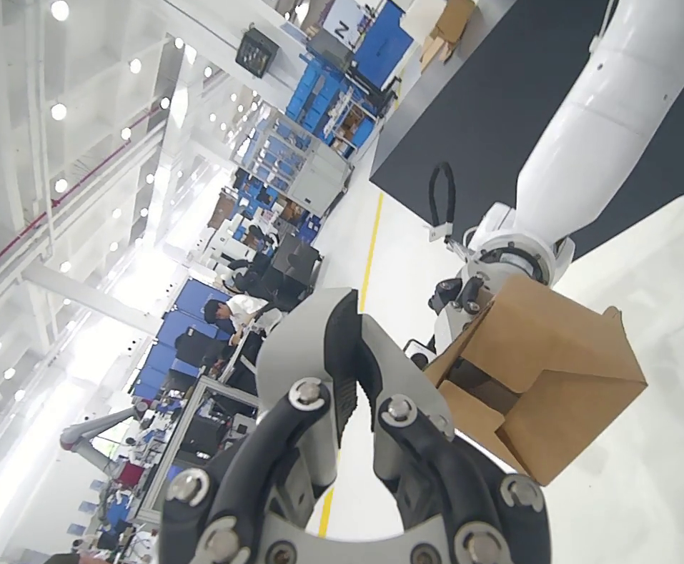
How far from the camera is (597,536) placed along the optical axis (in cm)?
32.7

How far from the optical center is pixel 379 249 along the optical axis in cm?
335.6

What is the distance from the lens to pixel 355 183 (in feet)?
18.976

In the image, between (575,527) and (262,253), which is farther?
(262,253)

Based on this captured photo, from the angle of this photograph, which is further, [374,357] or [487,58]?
[487,58]

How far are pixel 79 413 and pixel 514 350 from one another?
7.595 metres

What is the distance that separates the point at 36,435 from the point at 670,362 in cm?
785.3

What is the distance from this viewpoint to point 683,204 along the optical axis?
0.436 metres

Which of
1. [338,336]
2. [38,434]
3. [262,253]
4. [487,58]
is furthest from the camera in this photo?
[38,434]

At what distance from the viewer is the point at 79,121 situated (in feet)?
18.341

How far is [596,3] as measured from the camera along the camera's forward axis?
0.728 metres

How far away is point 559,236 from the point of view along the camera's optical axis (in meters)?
0.328

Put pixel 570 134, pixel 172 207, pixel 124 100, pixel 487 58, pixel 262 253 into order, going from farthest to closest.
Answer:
pixel 172 207
pixel 124 100
pixel 262 253
pixel 487 58
pixel 570 134

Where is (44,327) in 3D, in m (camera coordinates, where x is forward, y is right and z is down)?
(5.996, -5.355, 0.799)

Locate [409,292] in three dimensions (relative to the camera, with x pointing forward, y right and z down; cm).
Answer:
(240.1, 47.4, 7.1)

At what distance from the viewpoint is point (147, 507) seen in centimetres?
231.6

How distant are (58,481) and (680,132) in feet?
24.740

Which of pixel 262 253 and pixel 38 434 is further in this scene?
pixel 38 434

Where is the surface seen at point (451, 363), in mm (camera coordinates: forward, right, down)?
(185, 61, 45)

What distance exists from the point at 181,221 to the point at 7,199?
270.4 cm

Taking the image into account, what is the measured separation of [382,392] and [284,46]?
7.351 metres

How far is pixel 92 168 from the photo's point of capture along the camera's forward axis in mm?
6188

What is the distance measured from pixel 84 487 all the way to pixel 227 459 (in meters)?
7.018
